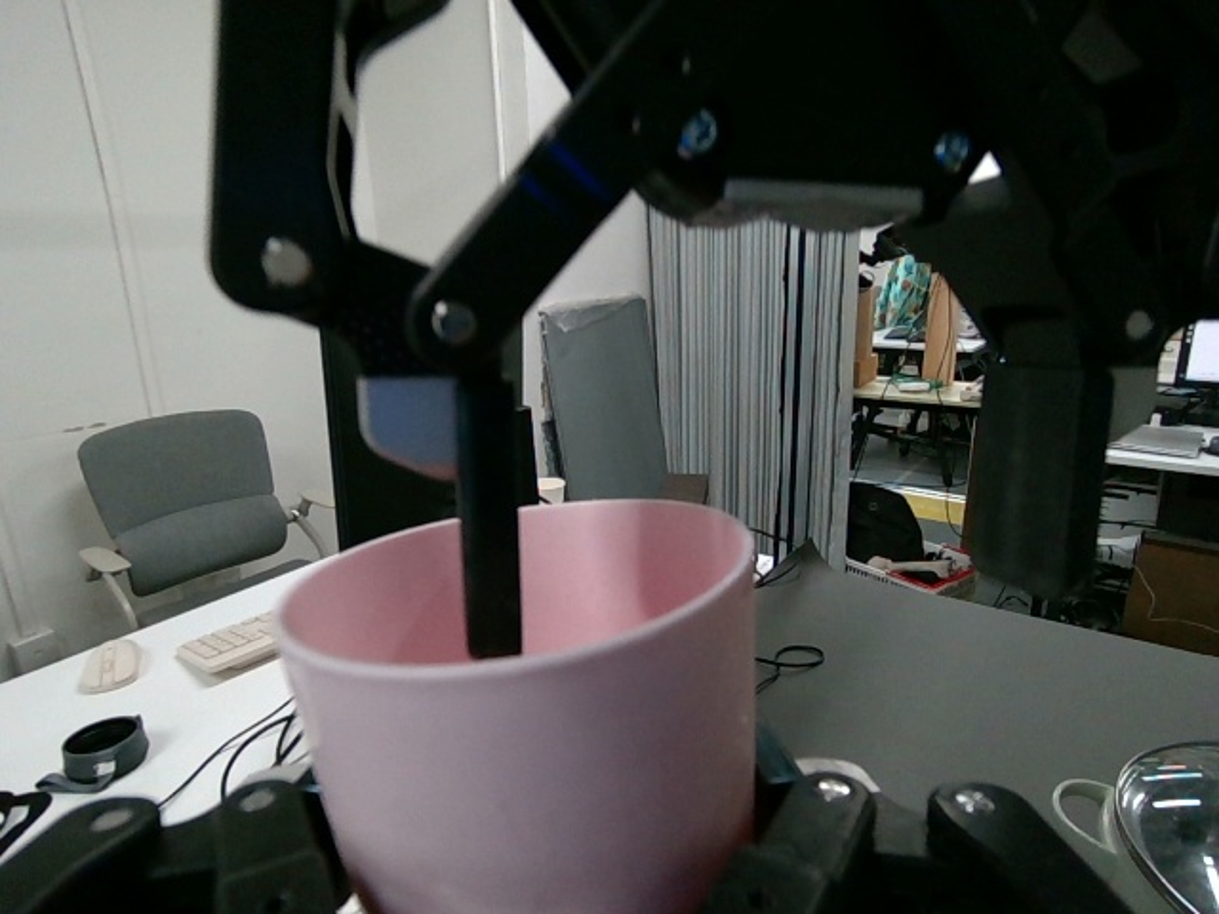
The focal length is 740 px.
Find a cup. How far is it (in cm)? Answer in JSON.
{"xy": [568, 775], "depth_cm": 8.9}
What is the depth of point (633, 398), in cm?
257.2
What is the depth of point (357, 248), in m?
0.099
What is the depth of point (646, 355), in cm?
262.4
